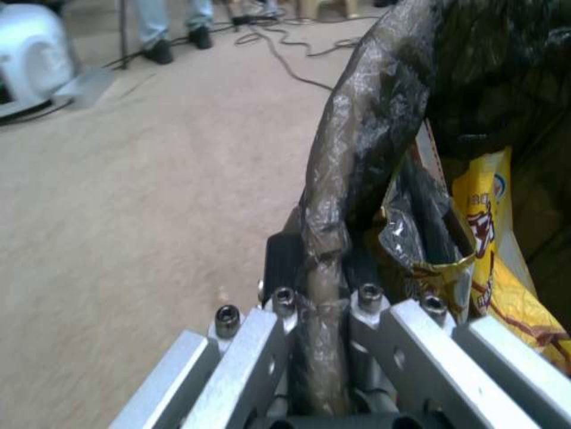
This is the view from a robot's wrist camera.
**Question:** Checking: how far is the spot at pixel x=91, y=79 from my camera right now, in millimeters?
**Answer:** 1228 mm

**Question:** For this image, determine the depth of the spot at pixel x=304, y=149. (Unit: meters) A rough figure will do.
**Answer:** 0.90 m

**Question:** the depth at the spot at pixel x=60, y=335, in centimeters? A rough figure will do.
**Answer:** 52 cm

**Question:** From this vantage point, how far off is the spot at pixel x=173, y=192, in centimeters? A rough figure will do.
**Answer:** 78 cm

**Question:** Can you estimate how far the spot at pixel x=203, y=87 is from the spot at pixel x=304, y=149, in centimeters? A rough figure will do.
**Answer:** 57 cm

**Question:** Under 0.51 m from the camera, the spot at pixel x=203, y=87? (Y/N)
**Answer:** N

